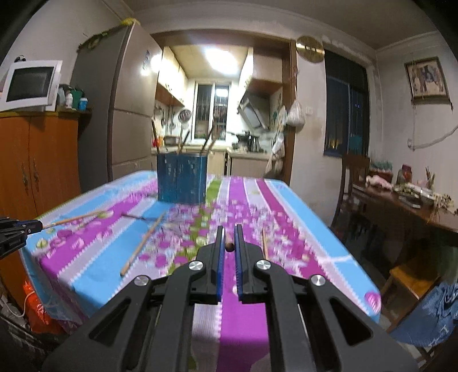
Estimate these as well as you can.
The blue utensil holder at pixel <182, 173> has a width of fourteen centimetres.
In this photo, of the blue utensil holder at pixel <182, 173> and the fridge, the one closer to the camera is the blue utensil holder.
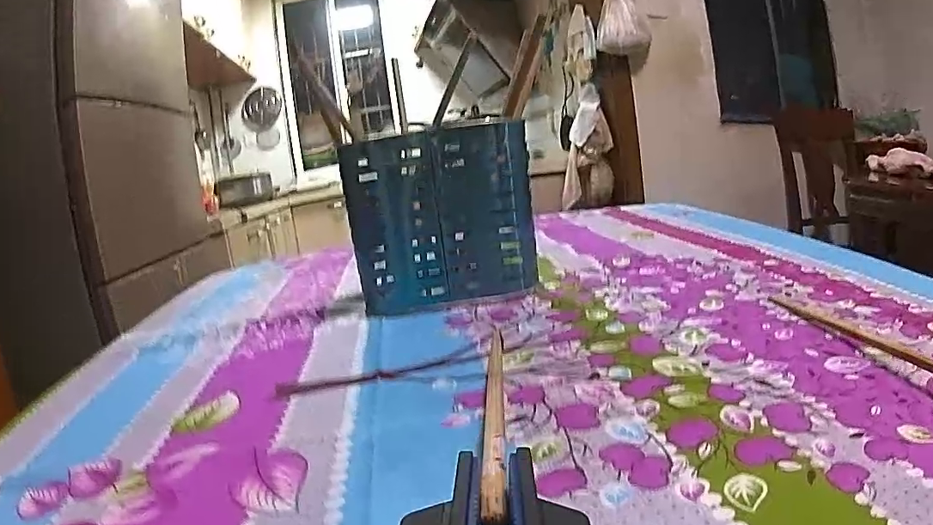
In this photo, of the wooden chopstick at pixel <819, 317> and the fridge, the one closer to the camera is the wooden chopstick.
